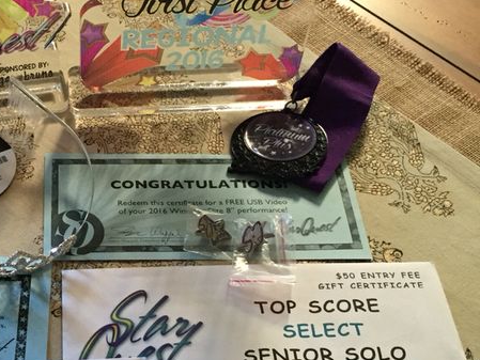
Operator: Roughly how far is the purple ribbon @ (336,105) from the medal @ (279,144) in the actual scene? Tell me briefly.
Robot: Estimated: 53 millimetres.
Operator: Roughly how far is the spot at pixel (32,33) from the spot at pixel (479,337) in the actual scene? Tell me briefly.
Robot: Estimated: 336 millimetres.
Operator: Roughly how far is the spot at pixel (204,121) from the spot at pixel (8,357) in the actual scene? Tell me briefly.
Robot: Estimated: 225 millimetres.
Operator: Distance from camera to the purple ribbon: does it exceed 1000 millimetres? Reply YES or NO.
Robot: NO
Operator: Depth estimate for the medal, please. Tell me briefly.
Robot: Looks like 788 millimetres.
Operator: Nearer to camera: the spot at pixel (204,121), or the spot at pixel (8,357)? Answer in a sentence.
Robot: The spot at pixel (8,357) is nearer the lens.
